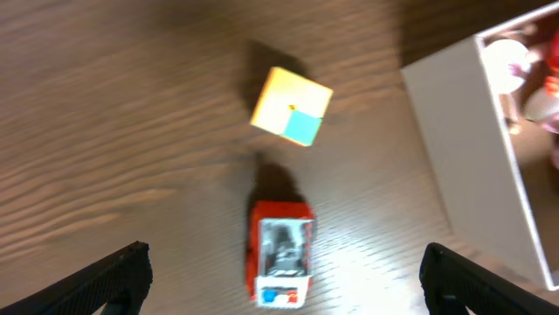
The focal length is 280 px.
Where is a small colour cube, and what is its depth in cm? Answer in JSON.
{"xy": [293, 100], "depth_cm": 22.4}
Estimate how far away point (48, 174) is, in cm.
26.9
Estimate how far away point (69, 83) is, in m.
0.262
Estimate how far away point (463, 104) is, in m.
0.209
